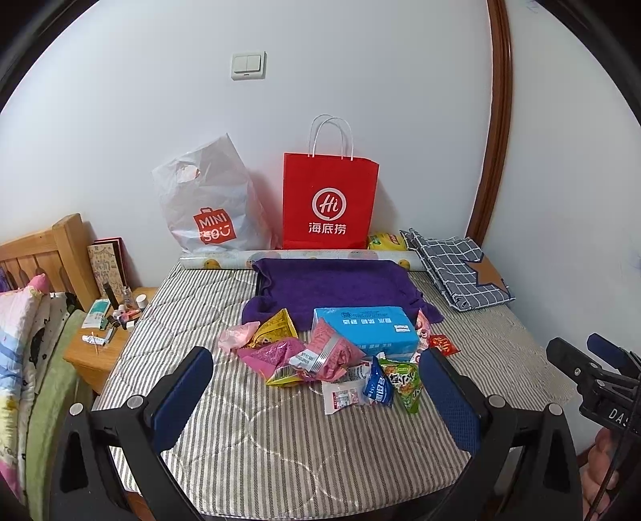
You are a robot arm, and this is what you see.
Query: Can you tell me which is farther away, the spot at pixel (169, 305) or the spot at pixel (472, 402)?
Result: spot at pixel (169, 305)
Query: quick check: the spot at pixel (422, 428) or the spot at pixel (372, 291) closer to cam?
Result: spot at pixel (422, 428)
Query: Depth check: which is nearer the camera, the spot at pixel (423, 124) or the spot at pixel (132, 362)?
Result: spot at pixel (132, 362)
Query: Give an estimate of the distance between the spot at pixel (422, 428) and the spot at pixel (472, 402). Report lengths in mm.
Result: 274
Query: Please give distance of the spot at pixel (372, 291) from the spot at pixel (442, 240). Report lengths in mm.
Result: 356
